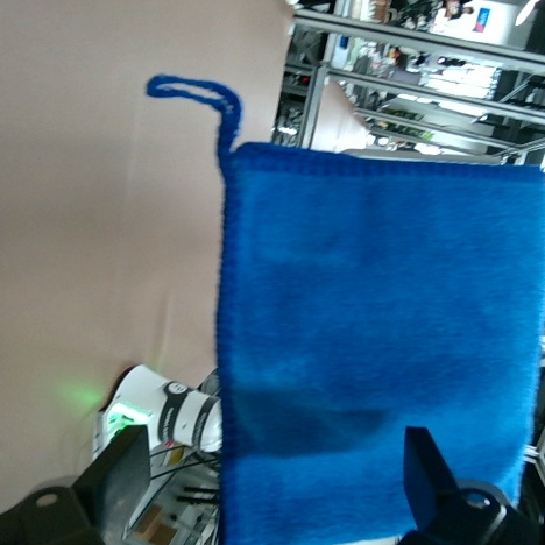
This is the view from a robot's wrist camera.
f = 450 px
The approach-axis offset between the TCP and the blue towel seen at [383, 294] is 0.5 centimetres.
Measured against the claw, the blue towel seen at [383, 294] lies right.
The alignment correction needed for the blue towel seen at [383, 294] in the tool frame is 3.9 centimetres right and 5.9 centimetres up.
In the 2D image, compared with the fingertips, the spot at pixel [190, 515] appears lower.
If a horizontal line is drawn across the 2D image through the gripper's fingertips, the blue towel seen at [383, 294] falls above it.
